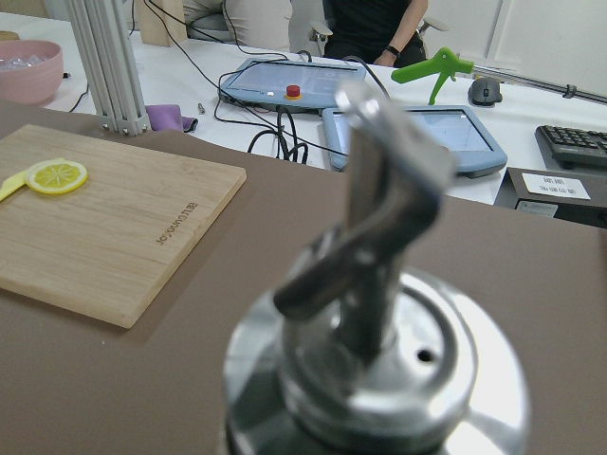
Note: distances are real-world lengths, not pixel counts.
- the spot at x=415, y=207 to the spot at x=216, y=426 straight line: 25.2 cm
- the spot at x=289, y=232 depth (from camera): 46.4 cm
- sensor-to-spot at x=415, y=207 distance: 11.9 cm
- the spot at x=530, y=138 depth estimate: 85.6 cm
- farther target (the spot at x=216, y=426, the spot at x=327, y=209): the spot at x=327, y=209
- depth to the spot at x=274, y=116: 90.6 cm
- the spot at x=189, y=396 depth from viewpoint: 32.0 cm
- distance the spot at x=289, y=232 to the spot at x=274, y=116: 50.2 cm
